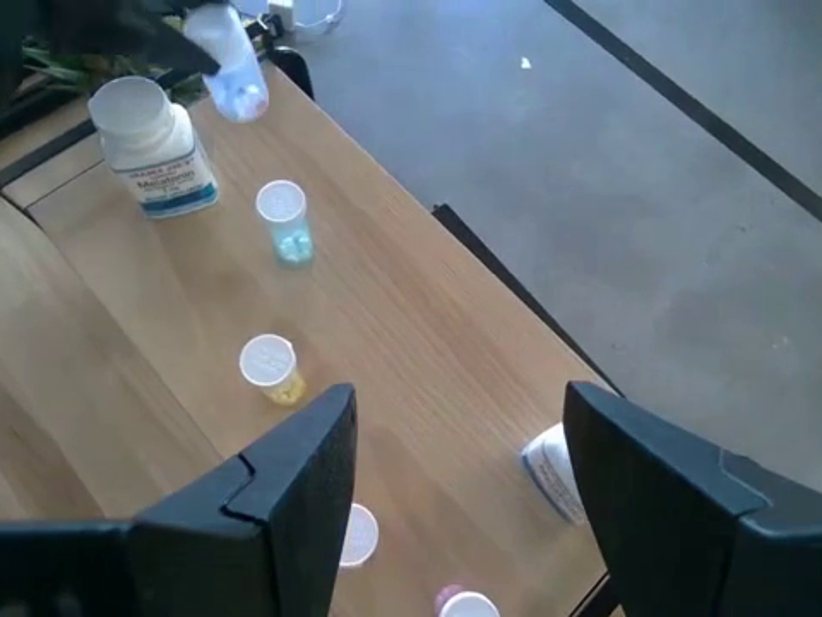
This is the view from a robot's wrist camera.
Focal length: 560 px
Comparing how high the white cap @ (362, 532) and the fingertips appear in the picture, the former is lower.
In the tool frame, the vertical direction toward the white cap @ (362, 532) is down.
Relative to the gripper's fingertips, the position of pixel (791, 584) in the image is lower.
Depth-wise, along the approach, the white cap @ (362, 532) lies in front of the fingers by 9.7 cm.
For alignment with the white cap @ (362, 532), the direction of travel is left.
